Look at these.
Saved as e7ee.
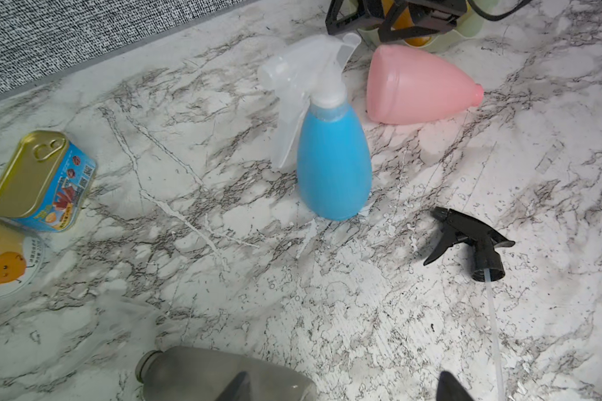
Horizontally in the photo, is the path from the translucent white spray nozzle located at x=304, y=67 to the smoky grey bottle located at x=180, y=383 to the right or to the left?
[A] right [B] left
B
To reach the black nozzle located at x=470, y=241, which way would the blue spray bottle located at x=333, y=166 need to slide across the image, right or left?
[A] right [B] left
A
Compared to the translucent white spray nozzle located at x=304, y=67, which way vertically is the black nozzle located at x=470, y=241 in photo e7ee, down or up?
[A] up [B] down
B
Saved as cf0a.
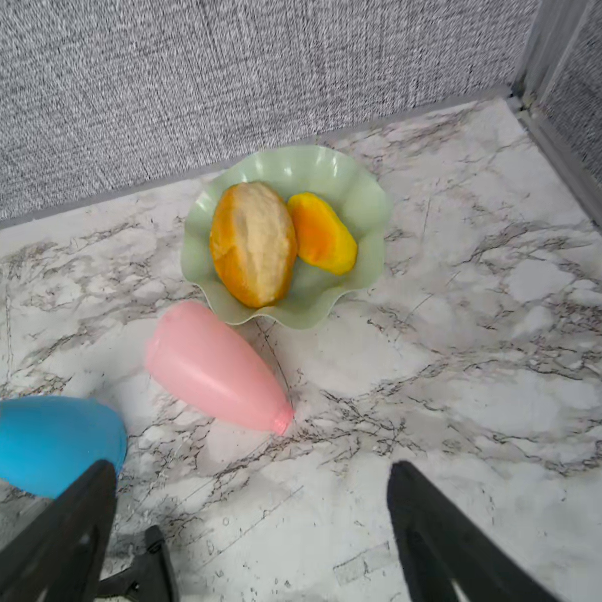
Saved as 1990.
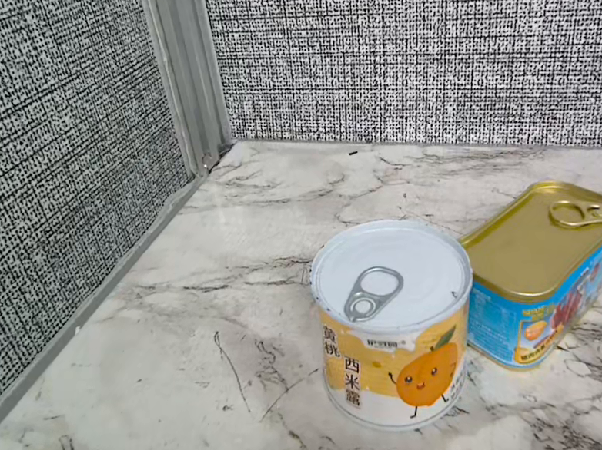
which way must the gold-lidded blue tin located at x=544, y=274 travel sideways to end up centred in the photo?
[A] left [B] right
A
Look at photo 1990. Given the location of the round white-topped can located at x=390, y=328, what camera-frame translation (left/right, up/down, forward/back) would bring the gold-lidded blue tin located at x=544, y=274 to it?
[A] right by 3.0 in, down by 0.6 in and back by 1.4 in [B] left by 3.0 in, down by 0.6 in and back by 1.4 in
B
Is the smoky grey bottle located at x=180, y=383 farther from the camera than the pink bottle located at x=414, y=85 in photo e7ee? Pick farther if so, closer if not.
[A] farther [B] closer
B
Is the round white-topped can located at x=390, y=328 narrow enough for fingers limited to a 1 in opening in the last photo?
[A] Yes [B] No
B
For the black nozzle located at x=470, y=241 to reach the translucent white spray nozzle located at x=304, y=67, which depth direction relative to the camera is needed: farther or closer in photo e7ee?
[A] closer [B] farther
A
